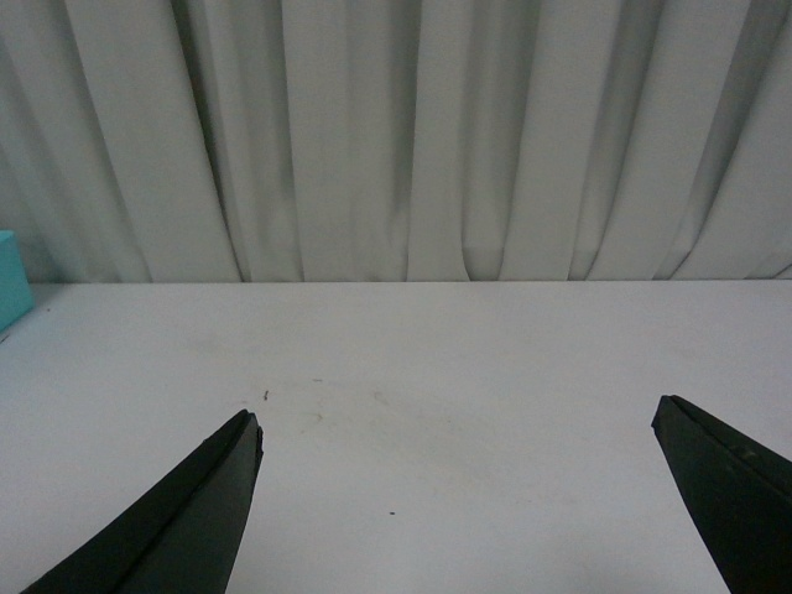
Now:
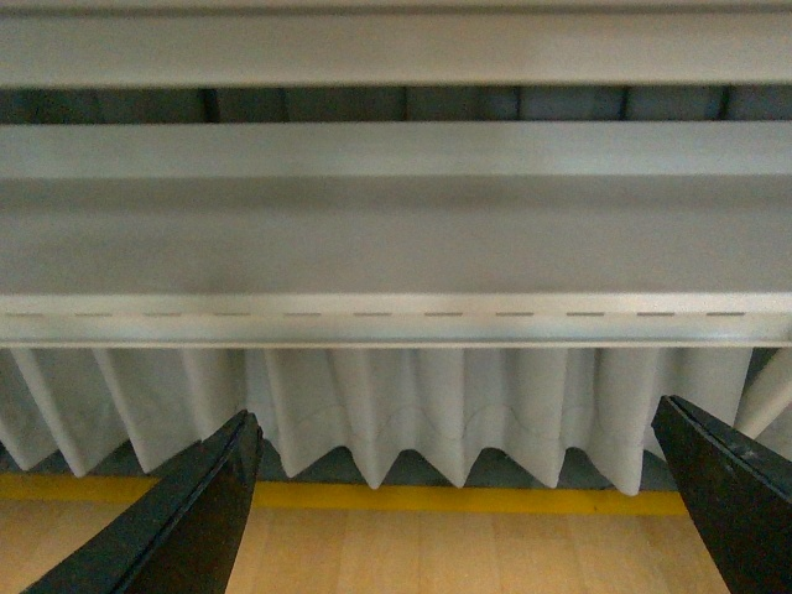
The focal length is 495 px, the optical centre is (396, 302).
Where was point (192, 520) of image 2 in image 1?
on the gripper
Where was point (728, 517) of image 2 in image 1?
on the gripper
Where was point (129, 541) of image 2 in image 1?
on the gripper
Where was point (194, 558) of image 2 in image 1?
on the gripper
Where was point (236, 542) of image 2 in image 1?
on the gripper
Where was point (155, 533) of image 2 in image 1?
on the gripper
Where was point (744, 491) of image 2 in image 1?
on the gripper
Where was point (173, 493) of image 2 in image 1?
on the gripper
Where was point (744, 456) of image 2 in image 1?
on the gripper
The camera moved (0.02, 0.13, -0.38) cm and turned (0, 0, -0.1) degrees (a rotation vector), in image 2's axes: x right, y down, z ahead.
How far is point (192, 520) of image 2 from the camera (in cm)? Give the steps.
In image 1: it moves with the camera, so can't triangulate
Depth ≈ 7.4 cm
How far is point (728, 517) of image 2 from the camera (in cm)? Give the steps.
In image 1: it moves with the camera, so can't triangulate
Depth ≈ 8.1 cm
